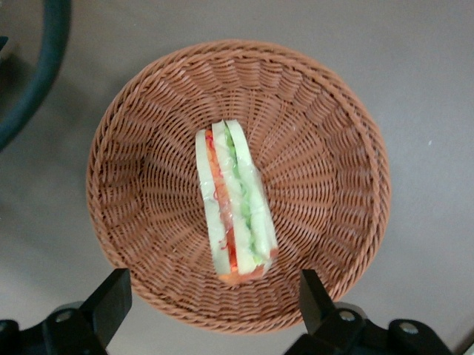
Which direction, right or left, would you tug the round reddish-brown wicker basket @ (x=316, y=143) to get it nearer the middle of the image?
Left

Panning which way, left or right, would be sensible if you want the round reddish-brown wicker basket @ (x=316, y=143) centred in the shot?
Right

